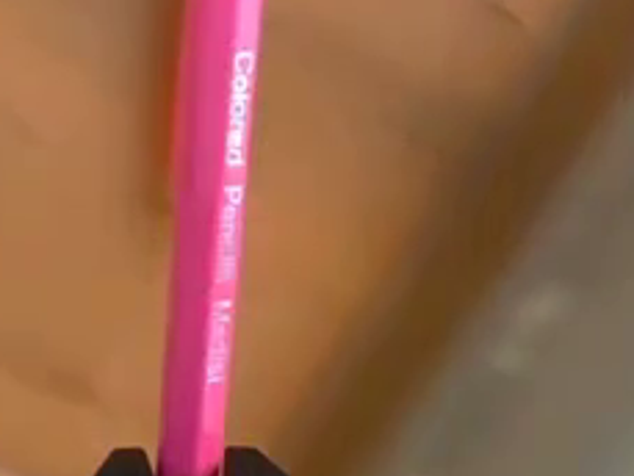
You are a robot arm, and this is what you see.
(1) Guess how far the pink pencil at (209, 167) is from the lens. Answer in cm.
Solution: 9.3 cm
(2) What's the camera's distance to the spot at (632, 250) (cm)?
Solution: 15.5 cm
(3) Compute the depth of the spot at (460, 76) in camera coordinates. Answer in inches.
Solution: 6.3 in
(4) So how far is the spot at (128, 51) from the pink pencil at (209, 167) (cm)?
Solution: 4.7 cm
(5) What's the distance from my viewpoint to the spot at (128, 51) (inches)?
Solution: 5.2 in
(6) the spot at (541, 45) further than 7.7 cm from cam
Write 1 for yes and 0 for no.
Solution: 1
